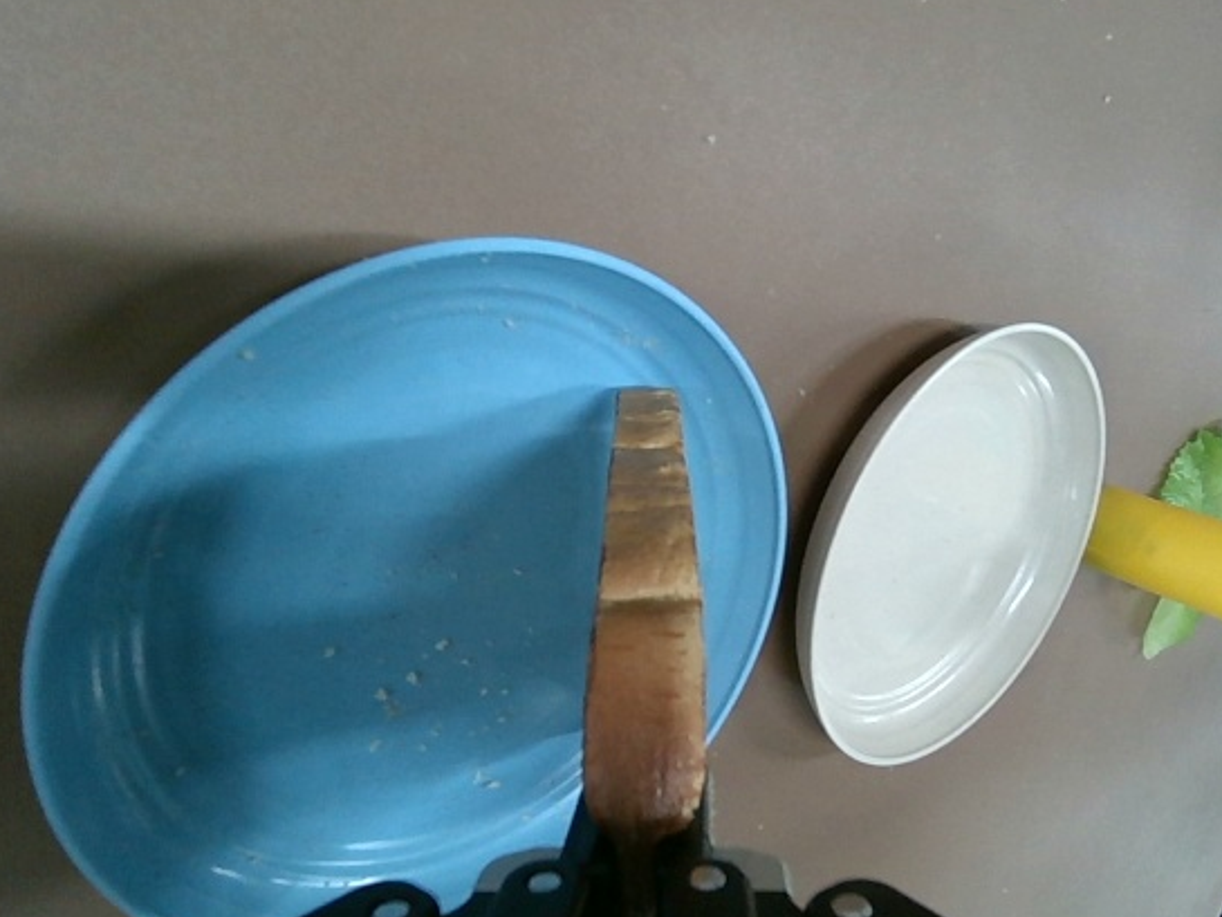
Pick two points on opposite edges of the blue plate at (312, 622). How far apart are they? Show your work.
Physical span ≈ 19.1 cm
Opposite edges: (50, 816), (739, 357)
Span in the image = √((739 − 50)² + (816 − 357)²) = 828 px
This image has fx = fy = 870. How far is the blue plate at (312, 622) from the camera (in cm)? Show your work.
Distance from the camera = focal length × physical span / span in the image = 870 × 19.1 / 828 = 20.1 cm
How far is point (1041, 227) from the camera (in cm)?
37.2
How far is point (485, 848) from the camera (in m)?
0.263
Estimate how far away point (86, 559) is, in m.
0.168
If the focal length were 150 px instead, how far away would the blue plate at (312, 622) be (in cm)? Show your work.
Distance from the camera = focal length × physical span / span in the image = 150 × 19.1 / 828 = 3.5 cm
